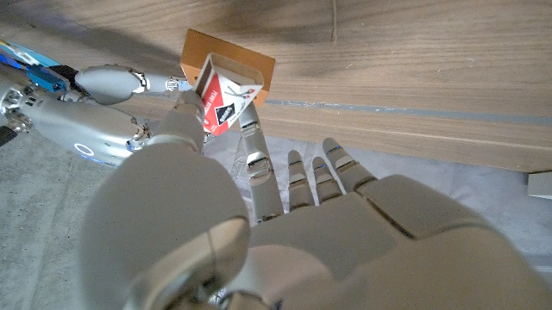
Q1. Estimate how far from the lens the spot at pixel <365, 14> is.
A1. 14.5 centimetres, roughly.

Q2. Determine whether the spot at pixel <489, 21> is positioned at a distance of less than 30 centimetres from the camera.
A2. yep

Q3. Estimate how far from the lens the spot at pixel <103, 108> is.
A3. Around 21.3 centimetres.

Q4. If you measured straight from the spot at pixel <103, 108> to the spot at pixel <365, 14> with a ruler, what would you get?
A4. Best guess: 27.0 centimetres.

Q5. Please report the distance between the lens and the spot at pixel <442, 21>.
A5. Looks like 13.8 centimetres.

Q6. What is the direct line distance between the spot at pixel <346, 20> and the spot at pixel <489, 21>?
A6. Straight line: 9.3 centimetres.

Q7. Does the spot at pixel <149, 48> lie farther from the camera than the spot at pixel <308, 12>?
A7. yep

